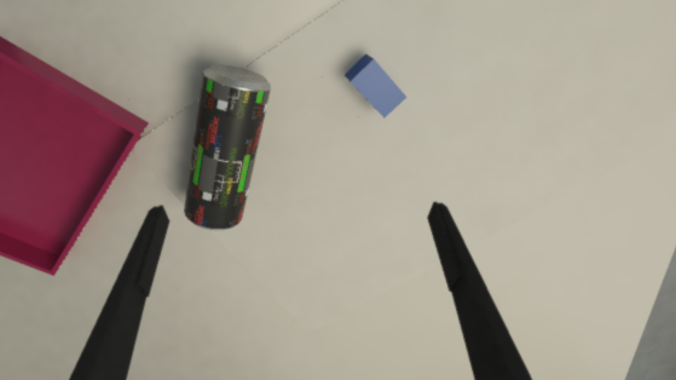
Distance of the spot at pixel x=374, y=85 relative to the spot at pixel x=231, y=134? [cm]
12 centimetres
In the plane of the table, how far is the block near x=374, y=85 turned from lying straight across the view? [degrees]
48 deg
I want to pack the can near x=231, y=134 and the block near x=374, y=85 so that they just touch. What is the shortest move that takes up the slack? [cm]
7 centimetres
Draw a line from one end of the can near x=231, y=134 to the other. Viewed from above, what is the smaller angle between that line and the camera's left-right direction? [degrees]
73 deg
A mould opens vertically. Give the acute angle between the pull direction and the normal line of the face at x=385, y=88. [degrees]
0 deg
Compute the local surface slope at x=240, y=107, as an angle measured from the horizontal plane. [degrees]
11 deg
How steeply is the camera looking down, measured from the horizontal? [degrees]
58 deg
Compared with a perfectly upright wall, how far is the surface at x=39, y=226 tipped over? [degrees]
90 deg
